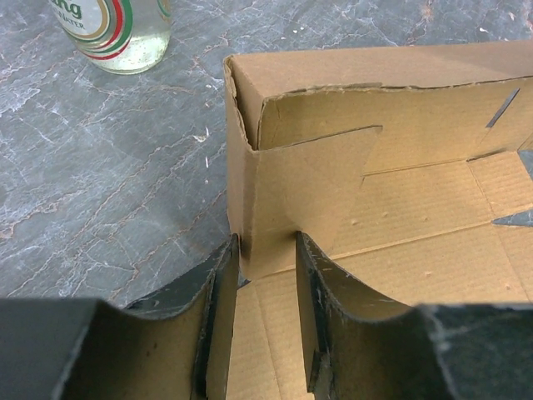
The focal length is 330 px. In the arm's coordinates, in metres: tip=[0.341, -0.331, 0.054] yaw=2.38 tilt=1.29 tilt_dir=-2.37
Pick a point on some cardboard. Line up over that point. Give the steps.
Cardboard: at (352, 167)
Going straight down, the gripper lands at: (266, 243)
Offset right in the picture ≈ 0.029 m
Offset up in the picture ≈ 0.021 m
Picture right, in the arm's axes = (cos(yaw), sin(yaw)) = (cos(2.38), sin(2.38)) = (-0.724, 0.690)
Picture up, in the arm's axes = (-sin(yaw), cos(yaw)) = (-0.690, -0.724)
Move = offset right * picture right + offset up * picture up = 0.029 * (-0.724, 0.690) + 0.021 * (-0.690, -0.724) = (-0.035, 0.005) m
New position = tip + move = (0.341, -0.331) + (-0.035, 0.005) = (0.306, -0.326) m
Length of the move = sqrt((-0.035)^2 + 0.005^2) = 0.035 m
Already lined up (within 0.02 m)? 0.035 >= 0.02, so no
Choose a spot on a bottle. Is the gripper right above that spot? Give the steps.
Bottle: at (122, 35)
Going straight down, the gripper lands at: (266, 243)
Offset right in the picture ≈ -0.082 m
Offset up in the picture ≈ 0.115 m
Picture right, in the arm's axes = (cos(yaw), sin(yaw)) = (cos(2.38), sin(2.38)) = (-0.724, 0.690)
Picture up, in the arm's axes = (-sin(yaw), cos(yaw)) = (-0.690, -0.724)
Move = offset right * picture right + offset up * picture up = -0.082 * (-0.724, 0.690) + 0.115 * (-0.690, -0.724) = (-0.020, -0.140) m
New position = tip + move = (0.341, -0.331) + (-0.020, -0.140) = (0.321, -0.471) m
Length of the move = sqrt((-0.020)^2 + (-0.140)^2) = 0.141 m
Lined up (within 0.02 m)? 0.141 >= 0.02, so no
